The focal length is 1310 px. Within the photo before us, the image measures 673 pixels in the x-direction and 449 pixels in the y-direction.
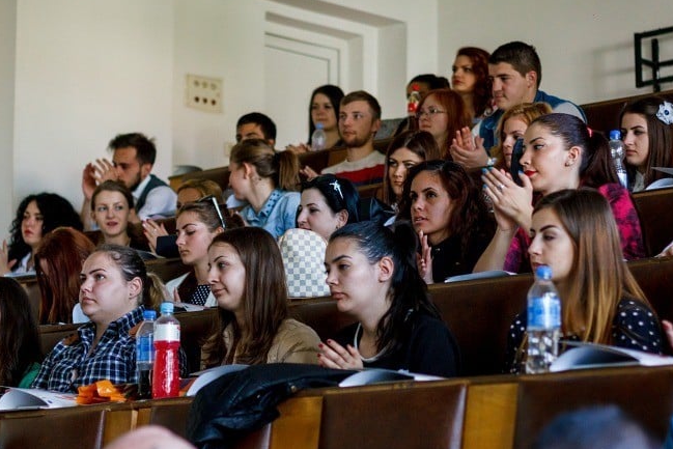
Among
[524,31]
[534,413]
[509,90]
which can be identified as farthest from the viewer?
[524,31]

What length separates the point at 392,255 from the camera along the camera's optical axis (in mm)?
3104

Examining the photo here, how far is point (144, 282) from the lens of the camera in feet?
12.5

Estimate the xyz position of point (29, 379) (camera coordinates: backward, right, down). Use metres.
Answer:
(-3.76, -0.88, 0.44)

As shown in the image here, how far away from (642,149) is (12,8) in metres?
3.33

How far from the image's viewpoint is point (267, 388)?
2.49m

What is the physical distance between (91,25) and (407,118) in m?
1.64

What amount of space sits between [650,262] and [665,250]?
0.38 m

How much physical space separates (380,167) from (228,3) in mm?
2006

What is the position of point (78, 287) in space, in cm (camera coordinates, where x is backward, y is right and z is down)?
(-434, -86, 21)

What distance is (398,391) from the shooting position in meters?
2.27

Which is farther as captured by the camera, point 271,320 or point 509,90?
point 509,90

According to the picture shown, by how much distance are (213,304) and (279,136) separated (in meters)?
3.54

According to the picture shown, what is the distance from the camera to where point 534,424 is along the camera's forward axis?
210 centimetres

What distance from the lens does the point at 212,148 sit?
7152mm

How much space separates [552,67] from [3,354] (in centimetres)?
421

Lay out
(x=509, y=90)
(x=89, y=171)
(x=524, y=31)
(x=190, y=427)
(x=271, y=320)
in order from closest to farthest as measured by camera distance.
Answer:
(x=190, y=427) < (x=271, y=320) < (x=509, y=90) < (x=89, y=171) < (x=524, y=31)

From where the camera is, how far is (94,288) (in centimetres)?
370

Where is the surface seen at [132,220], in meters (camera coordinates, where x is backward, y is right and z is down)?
(-5.65, -0.88, -0.02)

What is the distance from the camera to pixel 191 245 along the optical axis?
4.16 metres

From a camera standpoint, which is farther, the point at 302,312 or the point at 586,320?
the point at 302,312

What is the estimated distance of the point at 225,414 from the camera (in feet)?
8.06

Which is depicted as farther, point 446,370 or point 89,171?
point 89,171
